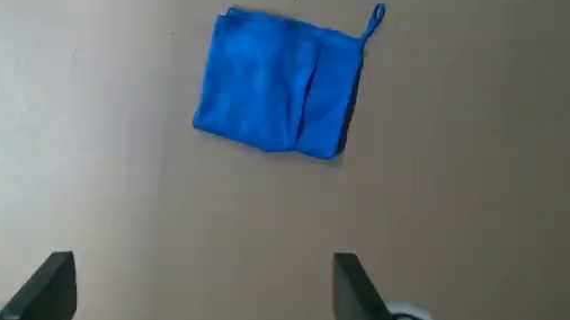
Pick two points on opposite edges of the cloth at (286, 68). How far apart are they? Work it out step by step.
Actual size ≈ 16.8 cm
Edges: (209, 51), (356, 84)
Size in the image = sqrt((356 - 209)^2 + (84 - 51)^2) = 151 px
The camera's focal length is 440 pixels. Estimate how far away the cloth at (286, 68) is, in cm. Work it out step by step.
Distance = focal length * actual size / size in the image = 440 * 16.8 / 151 = 49.0 cm
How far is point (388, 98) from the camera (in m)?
0.499
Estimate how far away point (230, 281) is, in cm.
53.6
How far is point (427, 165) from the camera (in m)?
0.505
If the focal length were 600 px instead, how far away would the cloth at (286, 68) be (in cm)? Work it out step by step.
Distance = focal length * actual size / size in the image = 600 * 16.8 / 151 = 66.8 cm
